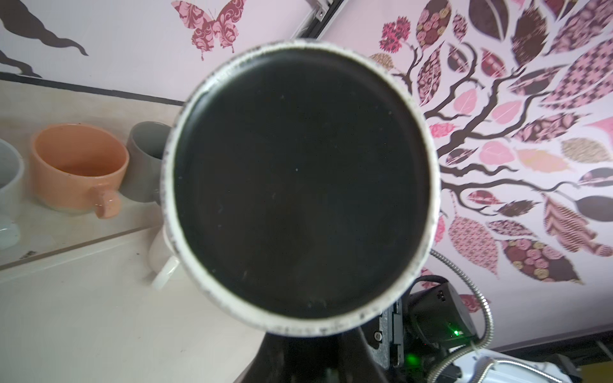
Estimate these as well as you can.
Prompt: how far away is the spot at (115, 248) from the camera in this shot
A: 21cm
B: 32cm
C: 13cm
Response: B

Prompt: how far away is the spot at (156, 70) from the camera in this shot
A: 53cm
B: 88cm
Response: A

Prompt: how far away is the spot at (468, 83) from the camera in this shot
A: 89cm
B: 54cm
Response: B

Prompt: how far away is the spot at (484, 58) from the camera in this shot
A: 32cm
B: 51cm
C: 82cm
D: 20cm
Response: B

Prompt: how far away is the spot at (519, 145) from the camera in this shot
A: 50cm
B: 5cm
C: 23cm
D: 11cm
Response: A

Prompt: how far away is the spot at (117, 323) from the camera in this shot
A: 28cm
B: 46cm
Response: A

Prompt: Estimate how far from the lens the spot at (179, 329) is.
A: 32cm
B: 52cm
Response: A

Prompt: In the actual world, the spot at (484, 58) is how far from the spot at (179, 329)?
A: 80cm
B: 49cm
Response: A

